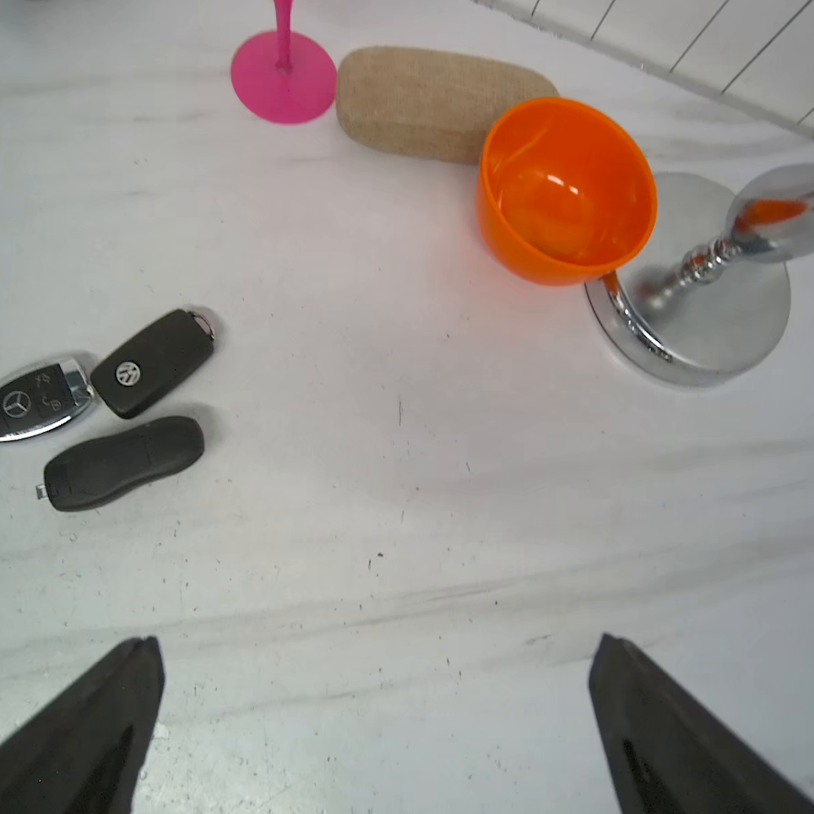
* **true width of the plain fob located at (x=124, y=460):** 3 cm
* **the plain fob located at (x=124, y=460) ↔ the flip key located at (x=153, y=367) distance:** 6 cm
